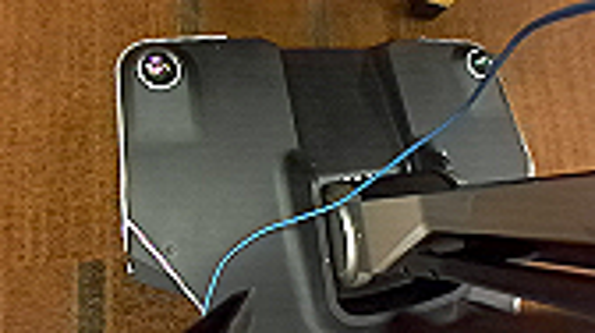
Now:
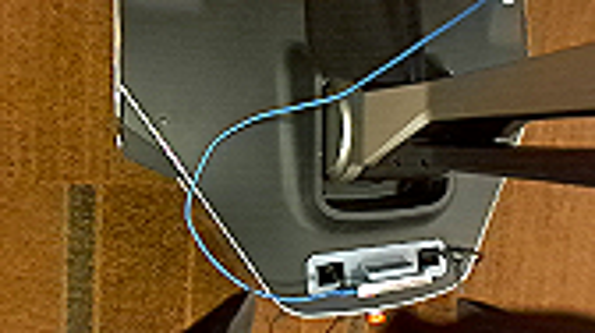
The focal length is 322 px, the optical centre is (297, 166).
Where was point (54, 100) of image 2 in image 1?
[64, 181]
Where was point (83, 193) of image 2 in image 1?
[93, 268]
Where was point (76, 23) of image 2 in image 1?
[84, 107]
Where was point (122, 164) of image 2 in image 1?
hidden
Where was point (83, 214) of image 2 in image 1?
[93, 291]
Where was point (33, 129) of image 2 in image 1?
[44, 210]
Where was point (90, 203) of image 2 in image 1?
[100, 279]
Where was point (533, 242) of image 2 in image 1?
hidden
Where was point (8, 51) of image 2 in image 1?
[22, 140]
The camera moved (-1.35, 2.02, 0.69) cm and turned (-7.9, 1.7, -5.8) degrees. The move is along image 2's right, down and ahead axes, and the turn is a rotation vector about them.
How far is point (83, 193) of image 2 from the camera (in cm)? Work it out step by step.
Same point in image 1: (93, 268)
Lens distortion: small
Without the rotation = (93, 268) rotated by (7.9, -1.7, 5.8) degrees = (79, 201)
Disparity in y = 201 - 193 = 8 px, too small to triangulate
Estimated depth ≈ 61.9 cm
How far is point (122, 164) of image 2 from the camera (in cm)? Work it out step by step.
Same point in image 1: hidden, so can't triangulate
Estimated depth ≈ 63.5 cm
